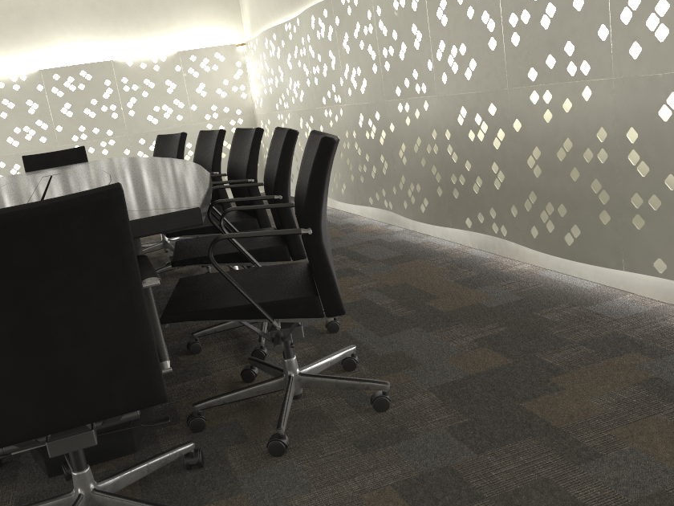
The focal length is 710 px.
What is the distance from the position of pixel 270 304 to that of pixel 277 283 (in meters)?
0.14

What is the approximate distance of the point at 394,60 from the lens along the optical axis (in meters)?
3.79

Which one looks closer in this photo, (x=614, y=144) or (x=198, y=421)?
(x=198, y=421)

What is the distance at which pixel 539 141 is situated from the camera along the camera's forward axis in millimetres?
2778

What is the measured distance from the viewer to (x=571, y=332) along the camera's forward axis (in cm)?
228

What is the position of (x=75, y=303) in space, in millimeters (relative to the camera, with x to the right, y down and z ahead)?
(-490, 94, 1319)

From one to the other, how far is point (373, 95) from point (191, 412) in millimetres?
2497

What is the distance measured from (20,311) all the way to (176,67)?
565 centimetres

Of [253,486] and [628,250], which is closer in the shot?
[253,486]

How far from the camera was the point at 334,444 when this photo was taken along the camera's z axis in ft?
5.86

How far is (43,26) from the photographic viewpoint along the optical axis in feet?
20.1

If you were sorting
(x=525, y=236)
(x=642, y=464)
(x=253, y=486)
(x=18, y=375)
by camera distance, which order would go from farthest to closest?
(x=525, y=236) > (x=253, y=486) > (x=642, y=464) > (x=18, y=375)

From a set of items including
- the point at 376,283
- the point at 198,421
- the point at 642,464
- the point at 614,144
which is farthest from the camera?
the point at 376,283

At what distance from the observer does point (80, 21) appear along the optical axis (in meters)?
6.21

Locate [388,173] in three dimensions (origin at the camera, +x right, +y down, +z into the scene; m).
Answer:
(0.30, -0.46, 4.16)

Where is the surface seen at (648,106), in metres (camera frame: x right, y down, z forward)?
(0.95, -0.45, 2.21)

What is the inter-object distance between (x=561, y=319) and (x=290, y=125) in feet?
12.4

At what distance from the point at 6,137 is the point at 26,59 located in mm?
713

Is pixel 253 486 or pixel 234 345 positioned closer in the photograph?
pixel 253 486

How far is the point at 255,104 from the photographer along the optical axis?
687cm

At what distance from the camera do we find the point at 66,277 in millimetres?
1295

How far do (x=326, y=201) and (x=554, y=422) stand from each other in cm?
78

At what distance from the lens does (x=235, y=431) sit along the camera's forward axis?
6.36 ft
